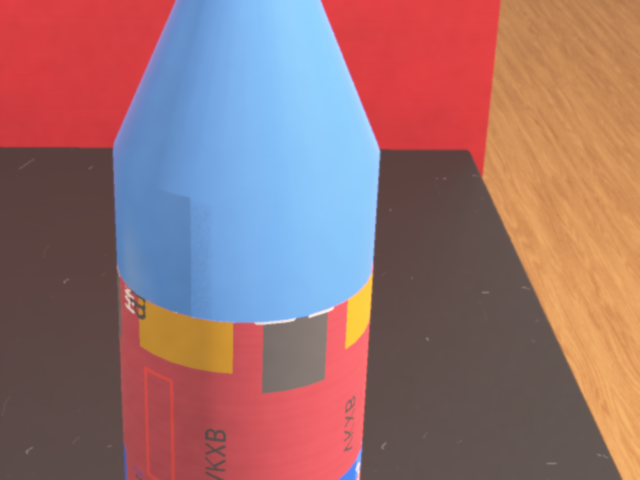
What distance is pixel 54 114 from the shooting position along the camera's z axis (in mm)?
831

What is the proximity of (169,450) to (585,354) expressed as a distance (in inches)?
62.69

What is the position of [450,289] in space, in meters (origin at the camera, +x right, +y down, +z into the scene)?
(0.070, 0.027, 0.685)

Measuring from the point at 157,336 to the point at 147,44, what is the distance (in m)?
0.485

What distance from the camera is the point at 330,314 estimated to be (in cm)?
35.7

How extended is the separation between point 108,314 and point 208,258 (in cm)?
31.9

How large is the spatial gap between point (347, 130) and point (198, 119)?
0.135ft

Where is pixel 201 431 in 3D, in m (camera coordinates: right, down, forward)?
(-0.034, 0.055, 0.365)

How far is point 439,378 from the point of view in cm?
60.5

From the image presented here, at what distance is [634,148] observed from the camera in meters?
2.648

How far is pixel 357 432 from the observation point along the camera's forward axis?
393 mm

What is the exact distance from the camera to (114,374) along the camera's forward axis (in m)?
0.597

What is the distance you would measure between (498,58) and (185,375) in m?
2.875

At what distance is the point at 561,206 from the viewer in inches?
93.45

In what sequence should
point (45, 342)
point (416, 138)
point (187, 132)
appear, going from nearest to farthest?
1. point (187, 132)
2. point (45, 342)
3. point (416, 138)

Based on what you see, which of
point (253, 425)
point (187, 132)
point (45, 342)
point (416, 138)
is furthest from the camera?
point (416, 138)

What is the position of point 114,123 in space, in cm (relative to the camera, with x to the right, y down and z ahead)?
(-13.5, -7.6, 83.7)

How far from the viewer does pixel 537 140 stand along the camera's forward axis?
2668mm

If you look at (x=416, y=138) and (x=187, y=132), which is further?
(x=416, y=138)

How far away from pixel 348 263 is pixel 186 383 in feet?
0.187

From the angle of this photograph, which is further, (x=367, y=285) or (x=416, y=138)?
(x=416, y=138)

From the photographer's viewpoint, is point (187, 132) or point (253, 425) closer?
point (187, 132)

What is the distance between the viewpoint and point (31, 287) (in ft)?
2.196
